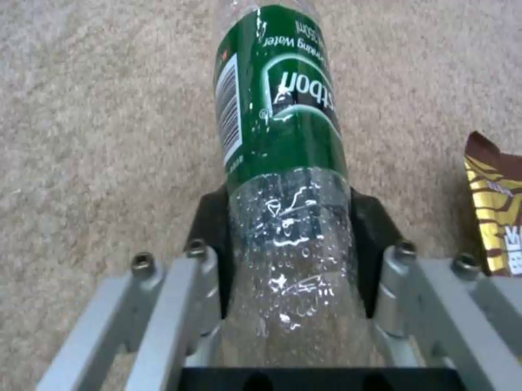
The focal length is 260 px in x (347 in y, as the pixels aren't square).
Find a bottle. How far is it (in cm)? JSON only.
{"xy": [302, 213], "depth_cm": 9.0}
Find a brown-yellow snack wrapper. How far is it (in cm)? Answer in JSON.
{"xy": [493, 171], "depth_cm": 13.0}
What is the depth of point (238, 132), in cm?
10.3
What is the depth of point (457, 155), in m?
0.159
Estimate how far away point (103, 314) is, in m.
0.066
